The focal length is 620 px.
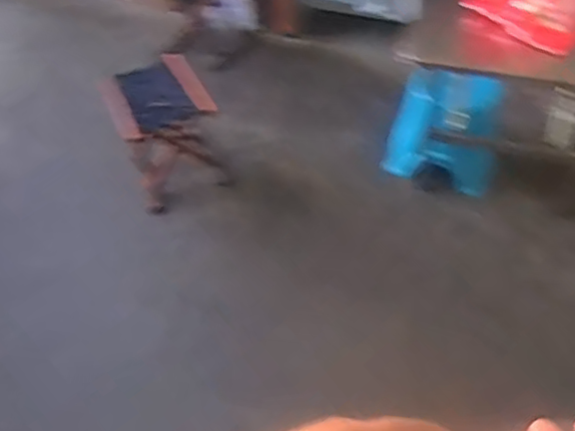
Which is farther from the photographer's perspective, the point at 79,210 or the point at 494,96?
the point at 79,210

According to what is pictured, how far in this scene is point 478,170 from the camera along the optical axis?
1.760m

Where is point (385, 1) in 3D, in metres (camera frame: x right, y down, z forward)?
(0.353, -0.768, 2.232)

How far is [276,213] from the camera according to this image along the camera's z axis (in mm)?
1858

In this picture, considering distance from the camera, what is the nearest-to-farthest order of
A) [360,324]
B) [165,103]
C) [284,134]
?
[360,324], [165,103], [284,134]

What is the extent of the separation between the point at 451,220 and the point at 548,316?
357 millimetres

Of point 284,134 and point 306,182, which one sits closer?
point 306,182

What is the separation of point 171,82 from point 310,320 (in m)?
0.796

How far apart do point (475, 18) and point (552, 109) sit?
12.40 inches

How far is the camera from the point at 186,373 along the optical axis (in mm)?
1614

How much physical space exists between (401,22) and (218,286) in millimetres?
1190

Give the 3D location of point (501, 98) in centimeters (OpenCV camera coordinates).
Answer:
(57.8, -31.6, 167.8)

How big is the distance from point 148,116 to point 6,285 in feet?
2.086

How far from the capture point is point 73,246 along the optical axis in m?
1.877

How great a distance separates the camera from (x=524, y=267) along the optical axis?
5.545 ft

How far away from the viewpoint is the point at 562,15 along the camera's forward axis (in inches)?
61.47

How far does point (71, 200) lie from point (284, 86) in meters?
0.877

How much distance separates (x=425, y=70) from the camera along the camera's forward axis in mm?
1697

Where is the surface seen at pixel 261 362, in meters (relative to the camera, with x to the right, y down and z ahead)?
(-0.068, 0.377, 1.596)

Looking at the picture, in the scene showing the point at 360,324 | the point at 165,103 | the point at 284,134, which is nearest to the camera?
the point at 360,324

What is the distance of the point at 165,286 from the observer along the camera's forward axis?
173.6 cm

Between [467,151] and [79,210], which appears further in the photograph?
[79,210]

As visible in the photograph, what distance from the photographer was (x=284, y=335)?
5.339ft
